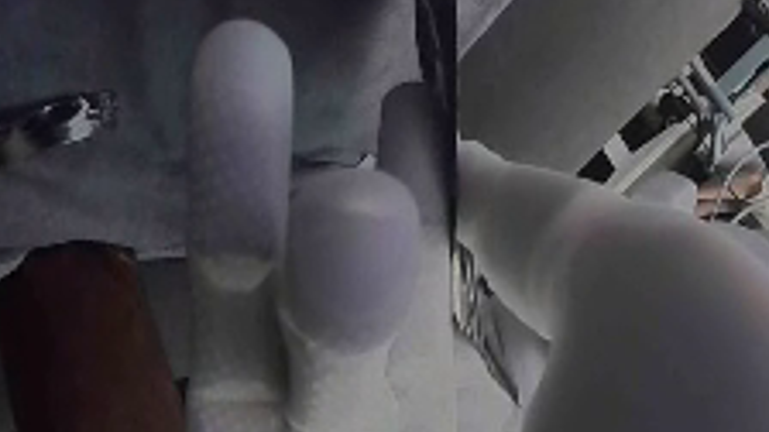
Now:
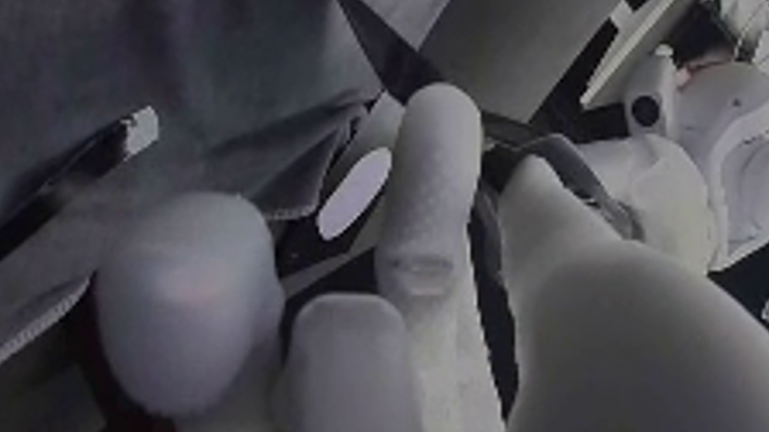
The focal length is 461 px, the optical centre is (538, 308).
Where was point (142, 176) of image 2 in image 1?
[93, 164]
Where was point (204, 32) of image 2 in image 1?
[181, 33]
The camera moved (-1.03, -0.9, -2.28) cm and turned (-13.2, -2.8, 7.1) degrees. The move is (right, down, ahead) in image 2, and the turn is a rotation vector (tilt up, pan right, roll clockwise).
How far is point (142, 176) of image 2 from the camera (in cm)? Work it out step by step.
In image 1: (93, 164)
Lens distortion: too large to triangulate
Depth by eye ≈ 15.8 cm
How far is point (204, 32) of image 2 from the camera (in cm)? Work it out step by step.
In image 1: (181, 33)
Lens distortion: too large to triangulate
Depth by eye ≈ 14.4 cm
